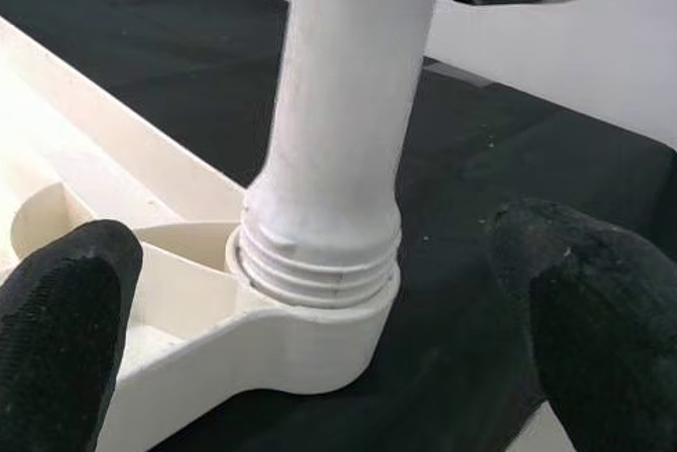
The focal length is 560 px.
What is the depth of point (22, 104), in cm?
37.5
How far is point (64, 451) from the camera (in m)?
0.068
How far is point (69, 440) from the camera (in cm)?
6.9
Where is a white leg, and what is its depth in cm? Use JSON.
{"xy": [320, 235], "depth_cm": 18.9}
